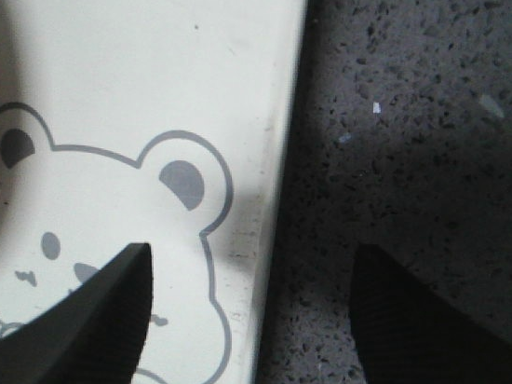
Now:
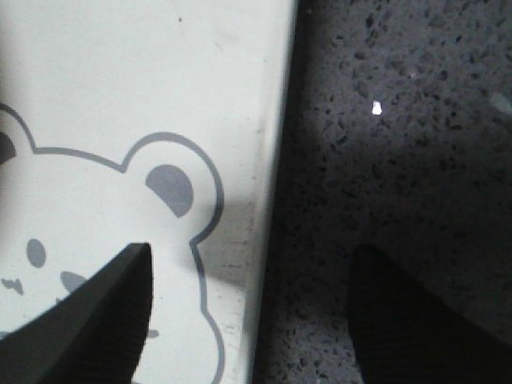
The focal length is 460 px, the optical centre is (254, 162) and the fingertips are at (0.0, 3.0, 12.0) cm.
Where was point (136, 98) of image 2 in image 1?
[152, 98]
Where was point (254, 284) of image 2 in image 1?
[261, 273]
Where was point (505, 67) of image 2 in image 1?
[492, 72]
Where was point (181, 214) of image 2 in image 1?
[192, 207]
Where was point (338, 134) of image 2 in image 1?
[341, 132]
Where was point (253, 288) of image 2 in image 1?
[259, 276]
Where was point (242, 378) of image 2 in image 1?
[248, 363]
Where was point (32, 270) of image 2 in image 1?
[45, 262]
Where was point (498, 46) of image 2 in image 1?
[486, 53]
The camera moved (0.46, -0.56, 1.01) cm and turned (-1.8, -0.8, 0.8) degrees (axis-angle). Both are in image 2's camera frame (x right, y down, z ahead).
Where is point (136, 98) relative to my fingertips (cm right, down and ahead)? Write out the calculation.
Match in image 1: (152, 98)
Lens distortion: small
Corrected for the turn = (152, 98) rotated by (1.8, 0.8, -0.8) degrees = (157, 85)
Parallax in x = 157 - 136 = 21 px
Pixels from centre = 157 - 254 = -97 px
Depth = (focal length · move right - pixels from centre · move ahead) / parallax = (460 · 0.46 - (-97) · 1.01) / 21 = (211.6 - (-97.97)) / 21 = 309.57 / 21 = 14.7 cm
Right of the camera = (x - centre x) · depth / focal length = (136 - 254) · 14.7 / 460 = -3.8 cm
Down from the camera = (y - centre y) · depth / focal length = (98 - 162) · 14.7 / 460 = -2.0 cm
Offset = (right, down, depth) - fingertips = (-3.8, -2.0, 14.7) - (0.0, 3.0, 12.0) = (-3.8, -5.0, 2.7) cm
Is that point where the fingertips would close? no
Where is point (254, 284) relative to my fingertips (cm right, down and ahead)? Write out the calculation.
Match in image 1: (261, 273)
Lens distortion: small
Corrected for the turn = (261, 273) rotated by (1.8, 0.8, -0.8) degrees = (269, 258)
Parallax in y = 258 - 284 = -26 px
Pixels from centre = 258 - 162 = 96 px
Depth = (focal length · move down - pixels from centre · move ahead) / parallax = (460 · (-0.56) - 96 · 1.01) / (-26) = (-257.6 - 96.96) / (-26) = -354.56 / (-26) = 13.6 cm
Right of the camera = (x - centre x) · depth / focal length = (254 - 254) · 13.6 / 460 = 0.0 cm
Down from the camera = (y - centre y) · depth / focal length = (284 - 162) · 13.6 / 460 = 3.6 cm
Offset = (right, down, depth) - fingertips = (0.0, 3.6, 13.6) - (0.0, 3.0, 12.0) = (0.0, 0.6, 1.6) cm
Is that point where the fingertips would close? maybe
